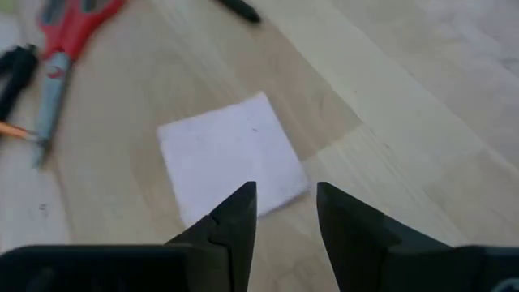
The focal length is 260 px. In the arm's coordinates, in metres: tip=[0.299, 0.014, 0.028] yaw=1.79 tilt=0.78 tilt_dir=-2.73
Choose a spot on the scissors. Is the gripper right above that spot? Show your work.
Scissors: at (70, 19)
Going straight down, the gripper lands at: (293, 208)
Offset right in the picture ≈ -0.182 m
Offset up in the picture ≈ 0.162 m
Picture right, in the arm's axes = (cos(yaw), sin(yaw)) = (cos(1.79), sin(1.79)) = (-0.217, 0.976)
Picture up, in the arm's axes = (-sin(yaw), cos(yaw)) = (-0.976, -0.217)
Move = offset right × picture right + offset up × picture up = -0.182 × (-0.217, 0.976) + 0.162 × (-0.976, -0.217) = (-0.119, -0.213) m
New position = tip + move = (0.299, 0.014) + (-0.119, -0.213) = (0.180, -0.199) m
Length of the move = √((-0.119)² + (-0.213)²) = 0.244 m
Lined up (within 0.02 m)? 0.244 ≥ 0.02, so no
